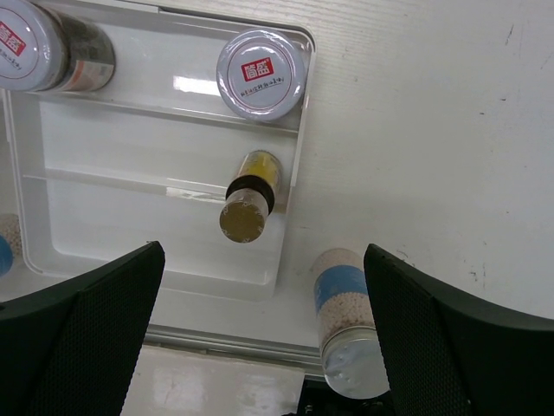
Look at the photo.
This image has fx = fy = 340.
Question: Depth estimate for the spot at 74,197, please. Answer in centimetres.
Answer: Approximately 36.8 cm

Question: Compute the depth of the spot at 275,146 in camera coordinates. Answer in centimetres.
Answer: Approximately 34.1 cm

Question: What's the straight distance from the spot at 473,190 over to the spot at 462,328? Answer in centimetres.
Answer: Approximately 32.8 cm

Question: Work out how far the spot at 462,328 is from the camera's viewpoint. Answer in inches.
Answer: Approximately 2.8 in

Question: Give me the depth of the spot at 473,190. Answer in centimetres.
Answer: Approximately 34.9 cm

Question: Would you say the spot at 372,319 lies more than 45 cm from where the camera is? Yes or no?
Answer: No

